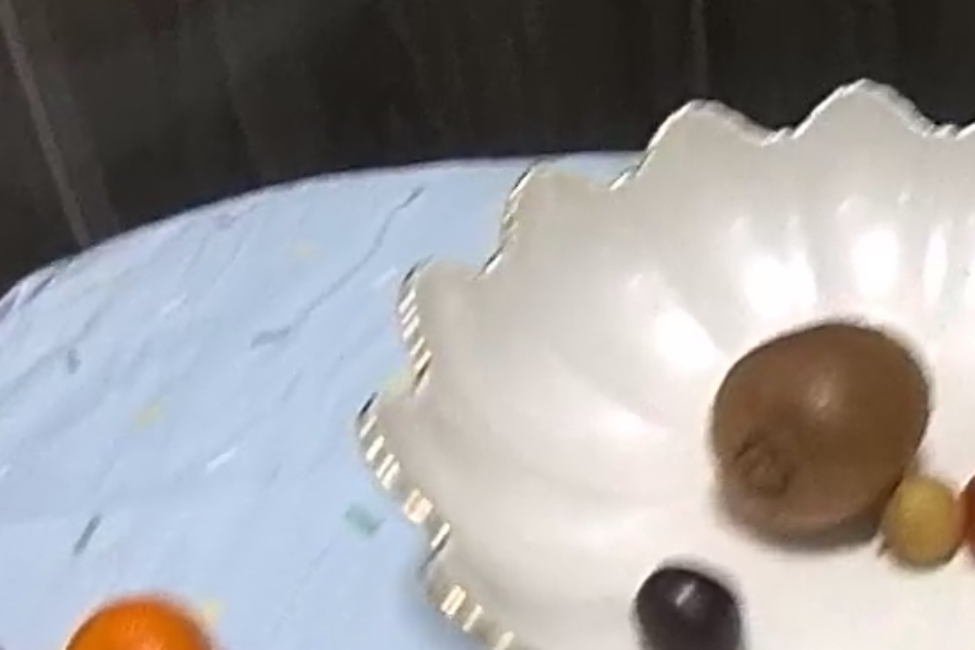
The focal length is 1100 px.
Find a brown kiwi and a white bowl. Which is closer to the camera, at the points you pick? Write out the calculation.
Brown kiwi: pixel (823, 428), depth ~ 27.3 cm
White bowl: pixel (565, 380), depth ~ 33.8 cm
Comparison: 27.3 < 33.8
Answer: brown kiwi
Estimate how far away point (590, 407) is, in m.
0.341
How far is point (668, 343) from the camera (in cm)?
36.5
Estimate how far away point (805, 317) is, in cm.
37.8
